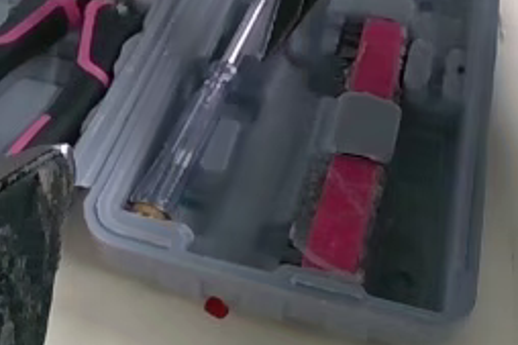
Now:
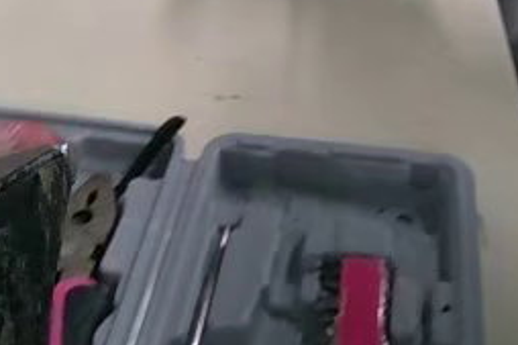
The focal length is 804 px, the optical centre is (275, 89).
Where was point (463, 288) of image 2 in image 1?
[477, 62]
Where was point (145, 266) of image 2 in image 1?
[173, 0]
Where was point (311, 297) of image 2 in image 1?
[330, 47]
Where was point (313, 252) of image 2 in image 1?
[336, 11]
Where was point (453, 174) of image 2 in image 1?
out of view
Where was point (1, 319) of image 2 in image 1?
on the gripper
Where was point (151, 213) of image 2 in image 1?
out of view
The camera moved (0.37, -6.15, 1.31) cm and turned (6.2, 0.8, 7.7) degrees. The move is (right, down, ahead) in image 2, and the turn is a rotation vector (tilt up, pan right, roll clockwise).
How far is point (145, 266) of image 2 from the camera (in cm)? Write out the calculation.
Match in image 1: (173, 0)
Lens distortion: small
With the camera's turn undone = (173, 0) rotated by (-6.2, -0.8, -7.7) degrees = (157, 102)
Shift in y = 102 − 266 = -164 px
Pixels from centre = 102 − 89 = 13 px
Depth = (focal length × move down − pixels from centre × move ahead) ÷ shift = (804 × (-6.15) − 13 × 1.31) ÷ (-164) = (-4944.6 − 17.03) ÷ (-164) = -4961.63 ÷ (-164) = 30.3 cm
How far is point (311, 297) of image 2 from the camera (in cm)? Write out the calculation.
Match in image 1: (330, 47)
Lens distortion: small
With the camera's turn undone = (330, 47) rotated by (-6.2, -0.8, -7.7) degrees = (318, 128)
Shift in y = 128 − 297 = -169 px
Pixels from centre = 128 − 89 = 39 px
Depth = (focal length × move down − pixels from centre × move ahead) ÷ shift = (804 × (-6.15) − 39 × 1.31) ÷ (-169) = (-4944.6 − 51.09) ÷ (-169) = -4995.69 ÷ (-169) = 29.6 cm
